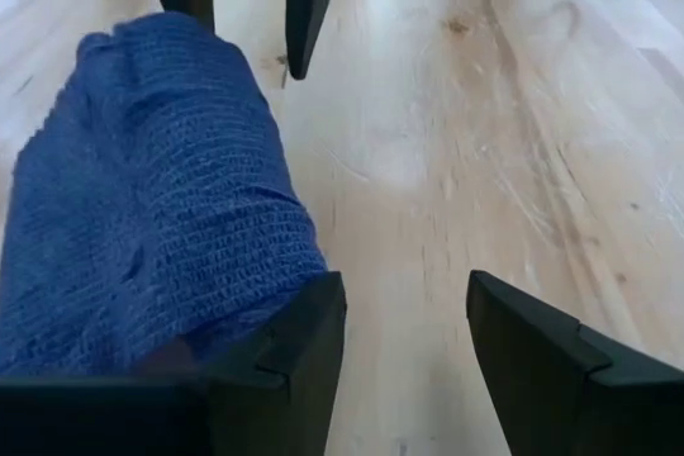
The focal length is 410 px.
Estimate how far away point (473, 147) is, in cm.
19.0
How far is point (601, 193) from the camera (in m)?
0.18
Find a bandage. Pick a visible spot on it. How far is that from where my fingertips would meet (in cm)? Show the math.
Where the fingertips would meet: pixel (407, 294), depth: about 10.9 cm
Bandage: pixel (153, 215), depth: about 9.8 cm
Forward = object depth - fingertip depth = 9.8 - 10.9 = -1.1 cm
Right of the fingertips: about -6.1 cm
Down from the fingertips: about -2.1 cm
Straight-line distance = sqrt(forward^2 + right^2 + down^2) = sqrt((-1.1)^2 + (-6.1)^2 + (-2.1)^2) = 6.5 cm
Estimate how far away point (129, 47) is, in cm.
12.0
